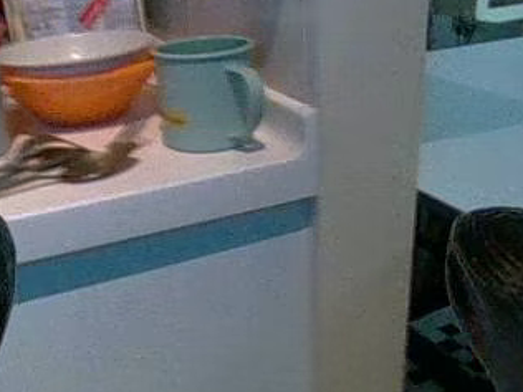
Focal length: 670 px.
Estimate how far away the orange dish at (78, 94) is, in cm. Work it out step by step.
True size: about 11.0 cm
Edge pixels: (17, 100), (139, 90)
Size in pixels = sqrt((139 - 17)^2 + (100 - 90)^2) = 122 px
Distance from the camera = focal length * true size / size in pixels = 670 * 11.0 / 122 = 60.4 cm
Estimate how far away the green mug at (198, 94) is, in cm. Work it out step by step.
True size: about 8.4 cm
Edge pixels: (159, 96), (263, 91)
Size in pixels = sqrt((263 - 159)^2 + (96 - 91)^2) = 104 px
Distance from the camera = focal length * true size / size in pixels = 670 * 8.4 / 104 = 54.1 cm
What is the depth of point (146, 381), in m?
0.53
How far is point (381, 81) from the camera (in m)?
0.50
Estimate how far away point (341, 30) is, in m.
0.48
